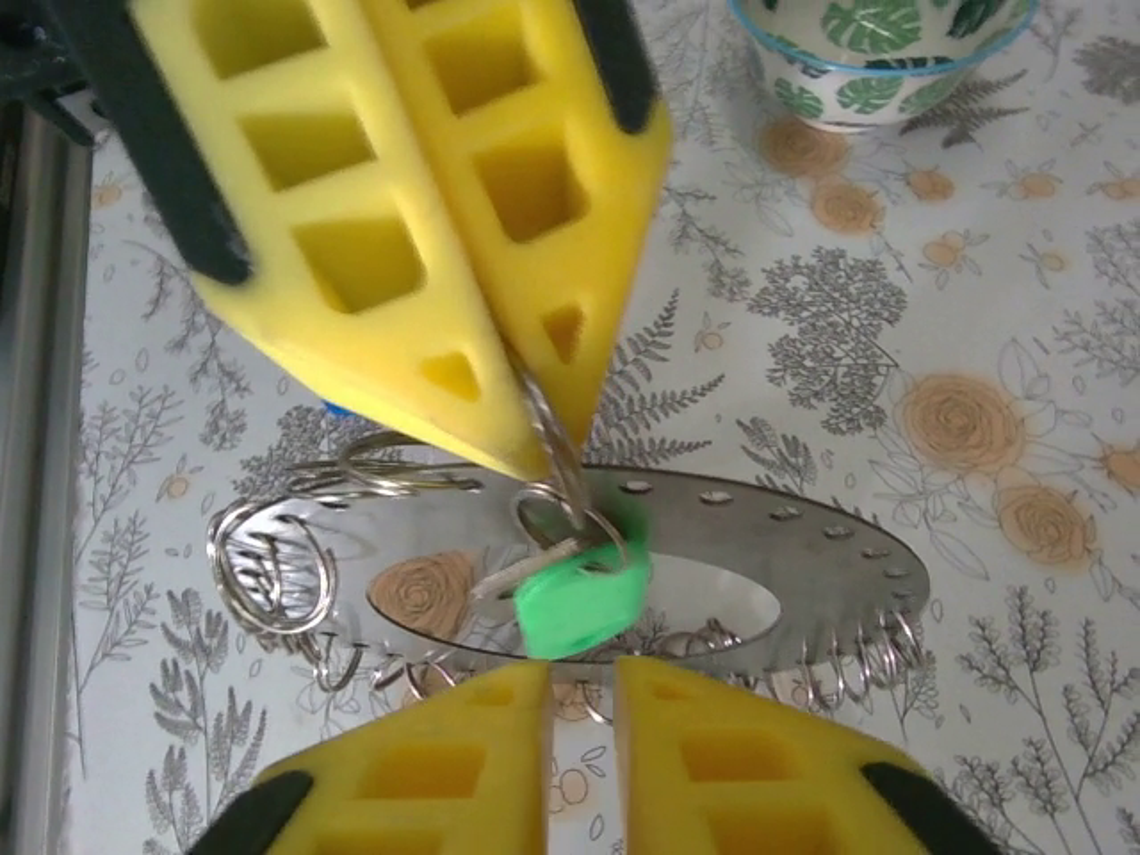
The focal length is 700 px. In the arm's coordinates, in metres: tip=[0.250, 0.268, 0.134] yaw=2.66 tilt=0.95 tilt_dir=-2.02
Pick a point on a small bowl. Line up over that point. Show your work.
Small bowl: at (884, 84)
Spot straight below the gripper: (599, 756)
Error right in the image ~ 0.115 m
Error up in the image ~ 0.223 m
Image right, in the arm's axes = (cos(yaw), sin(yaw)) = (cos(2.66), sin(2.66)) = (-0.886, 0.463)
Image up, in the arm's axes = (-sin(yaw), cos(yaw)) = (-0.463, -0.886)
Move = error right * image right + error up * image up = 0.115 * (-0.886, 0.463) + 0.223 * (-0.463, -0.886) = (-0.205, -0.144) m
Target = tip + move = (0.250, 0.268) + (-0.205, -0.144) = (0.045, 0.124) m
Length of the move = sqrt((-0.205)**2 + (-0.144)**2) = 0.251 m
Lined up before the move (within 0.02 m)? 0.251 >= 0.02, so no
